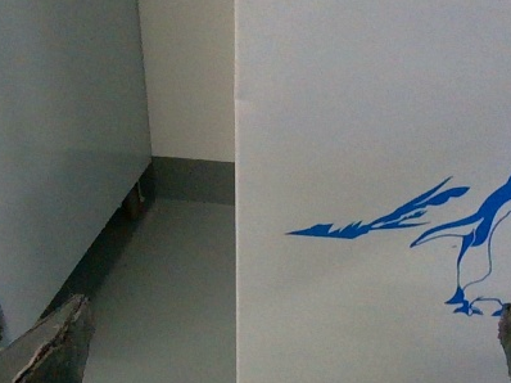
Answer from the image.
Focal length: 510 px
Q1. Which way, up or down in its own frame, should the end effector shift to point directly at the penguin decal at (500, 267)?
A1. down

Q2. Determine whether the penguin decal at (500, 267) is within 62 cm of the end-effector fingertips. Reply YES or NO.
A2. YES

